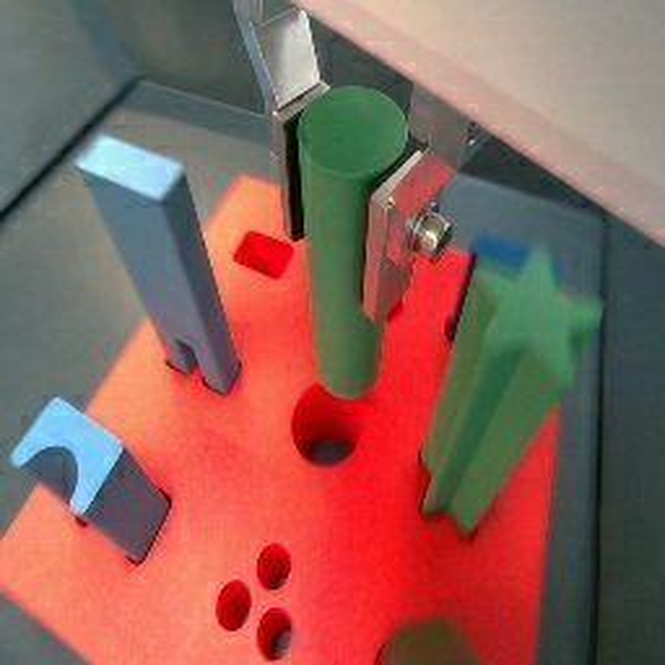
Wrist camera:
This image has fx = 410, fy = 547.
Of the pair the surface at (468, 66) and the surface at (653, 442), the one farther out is the surface at (653, 442).
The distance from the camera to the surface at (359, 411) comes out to 0.21 metres.
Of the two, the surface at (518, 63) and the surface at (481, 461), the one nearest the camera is the surface at (518, 63).
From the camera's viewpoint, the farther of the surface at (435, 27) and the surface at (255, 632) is the surface at (255, 632).
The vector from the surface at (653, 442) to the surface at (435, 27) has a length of 0.24 metres.
